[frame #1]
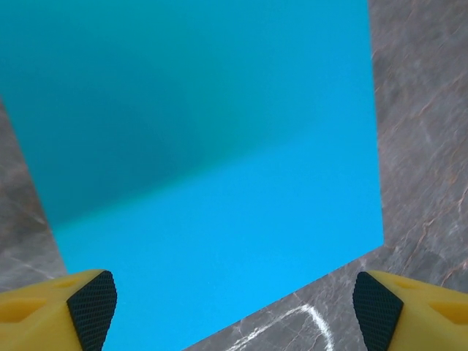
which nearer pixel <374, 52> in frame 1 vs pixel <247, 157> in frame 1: Pixel <247, 157> in frame 1
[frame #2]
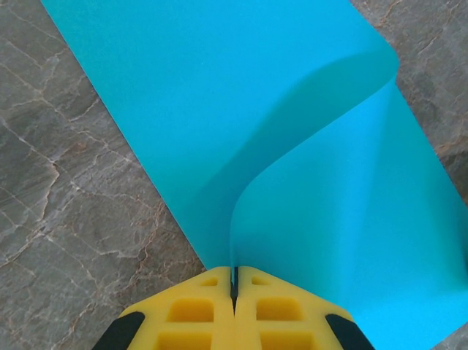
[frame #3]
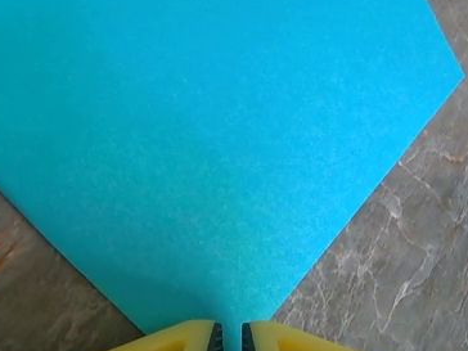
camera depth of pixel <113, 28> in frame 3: 7.9 cm
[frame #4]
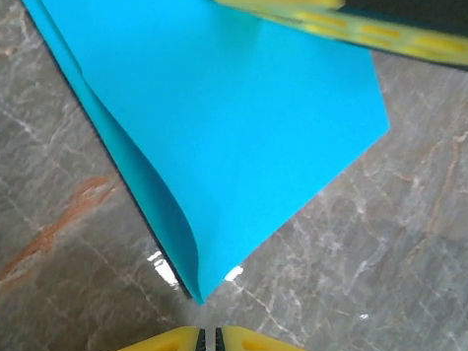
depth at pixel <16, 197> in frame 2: 9.3 cm
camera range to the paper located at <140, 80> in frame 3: 8.3 cm
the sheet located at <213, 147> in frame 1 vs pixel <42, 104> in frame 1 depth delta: 3.2 cm
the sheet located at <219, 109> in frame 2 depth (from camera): 9.9 cm
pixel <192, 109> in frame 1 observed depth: 13.3 cm
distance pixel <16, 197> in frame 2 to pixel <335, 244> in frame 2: 10.9 cm
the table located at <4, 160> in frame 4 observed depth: 7.0 cm
